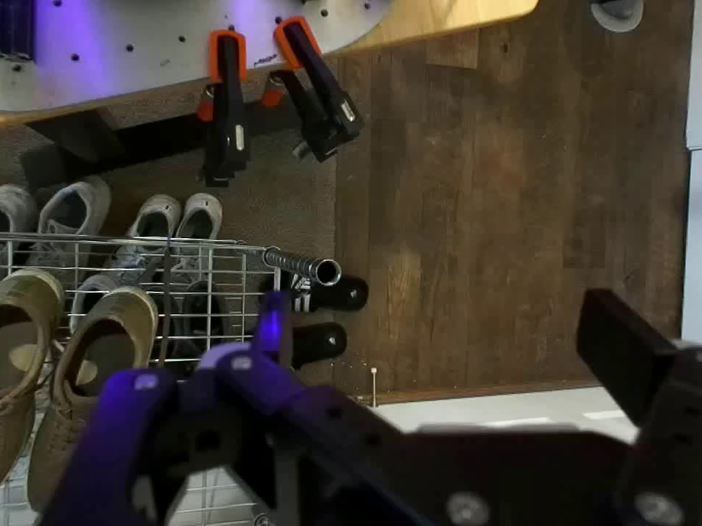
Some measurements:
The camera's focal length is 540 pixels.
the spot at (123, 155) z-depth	1.033 m
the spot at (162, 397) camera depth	0.103 m
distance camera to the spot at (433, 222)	1.324 m
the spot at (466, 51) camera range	1.333 m
